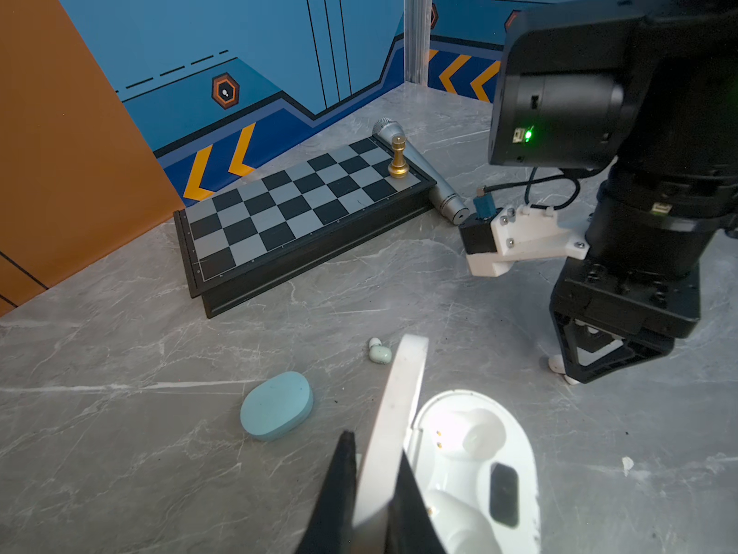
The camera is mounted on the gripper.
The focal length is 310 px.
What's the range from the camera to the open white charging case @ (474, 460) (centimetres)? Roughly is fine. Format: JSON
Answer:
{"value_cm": 10}
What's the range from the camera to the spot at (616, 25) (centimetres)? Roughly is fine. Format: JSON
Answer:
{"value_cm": 13}
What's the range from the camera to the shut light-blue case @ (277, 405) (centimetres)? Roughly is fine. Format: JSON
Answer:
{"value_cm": 26}
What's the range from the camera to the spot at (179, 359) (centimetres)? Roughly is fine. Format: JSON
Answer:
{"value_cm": 32}
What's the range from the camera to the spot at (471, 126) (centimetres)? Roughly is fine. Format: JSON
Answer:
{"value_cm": 56}
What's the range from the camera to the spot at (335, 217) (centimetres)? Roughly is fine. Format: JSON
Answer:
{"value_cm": 38}
